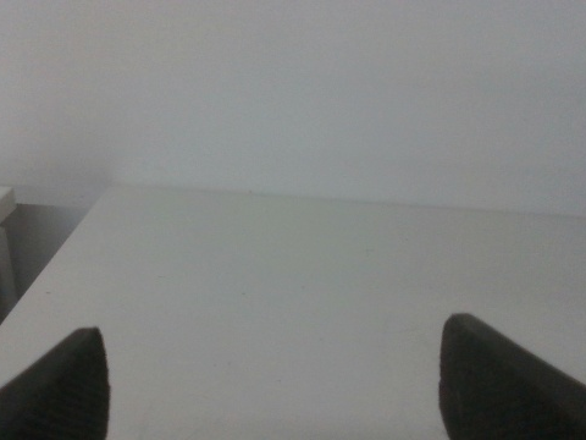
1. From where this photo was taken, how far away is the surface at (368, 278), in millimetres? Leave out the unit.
512
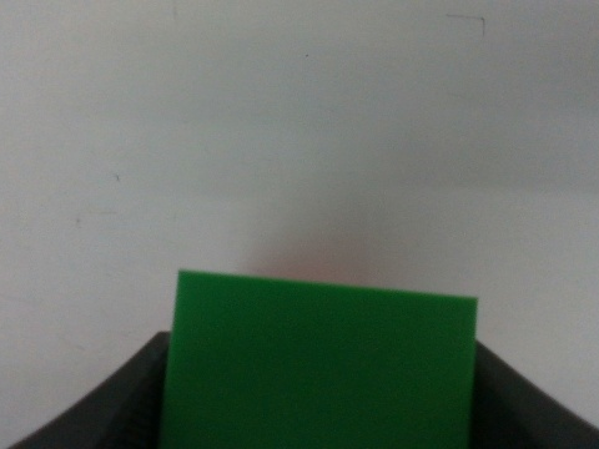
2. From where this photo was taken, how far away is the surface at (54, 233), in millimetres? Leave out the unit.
195
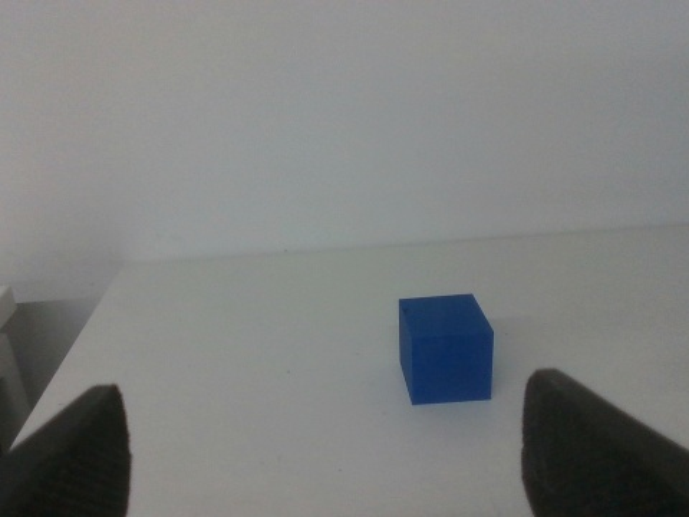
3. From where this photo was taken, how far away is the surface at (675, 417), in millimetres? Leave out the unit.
401
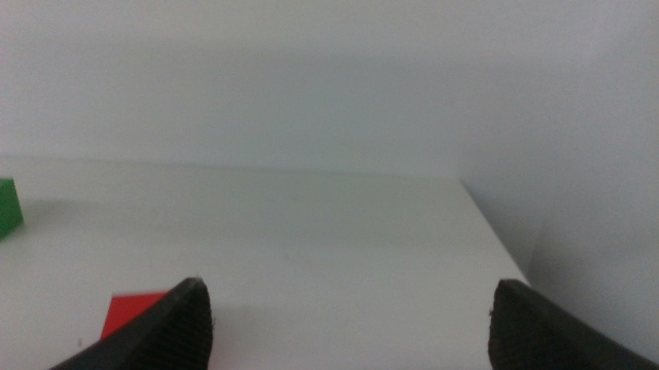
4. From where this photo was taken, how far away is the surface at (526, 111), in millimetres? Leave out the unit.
642
